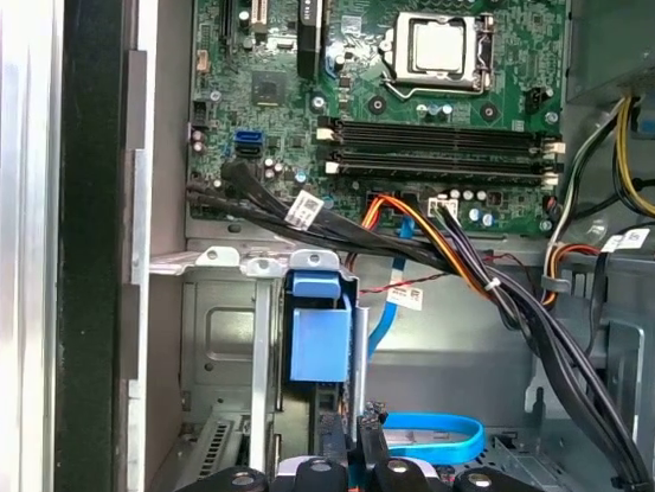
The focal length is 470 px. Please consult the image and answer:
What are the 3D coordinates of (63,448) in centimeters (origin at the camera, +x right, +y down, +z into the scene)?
(-8.5, 6.5, 14.7)

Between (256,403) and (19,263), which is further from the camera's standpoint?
(256,403)

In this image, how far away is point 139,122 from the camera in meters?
0.151

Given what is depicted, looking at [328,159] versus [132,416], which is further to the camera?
[328,159]

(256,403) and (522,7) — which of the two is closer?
(256,403)

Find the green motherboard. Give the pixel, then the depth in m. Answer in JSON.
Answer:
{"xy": [466, 114], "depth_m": 0.312}

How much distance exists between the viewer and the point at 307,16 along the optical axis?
0.774 ft

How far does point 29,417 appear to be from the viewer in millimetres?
148

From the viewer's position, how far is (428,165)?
301mm

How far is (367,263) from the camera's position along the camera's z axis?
0.274 m

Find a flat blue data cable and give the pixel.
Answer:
(460, 449)

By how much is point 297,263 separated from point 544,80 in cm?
24.6

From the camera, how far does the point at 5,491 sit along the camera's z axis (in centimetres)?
14.7

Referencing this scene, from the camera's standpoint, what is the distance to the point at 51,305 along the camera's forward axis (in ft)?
0.481

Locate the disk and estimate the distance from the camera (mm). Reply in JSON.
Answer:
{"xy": [319, 336], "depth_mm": 169}

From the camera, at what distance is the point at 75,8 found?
143 mm

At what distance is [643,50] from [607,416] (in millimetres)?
194

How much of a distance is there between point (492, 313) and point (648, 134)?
16.8cm

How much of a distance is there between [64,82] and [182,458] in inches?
8.14

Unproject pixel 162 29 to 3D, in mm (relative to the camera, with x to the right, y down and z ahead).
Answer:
(-85, -112, 240)
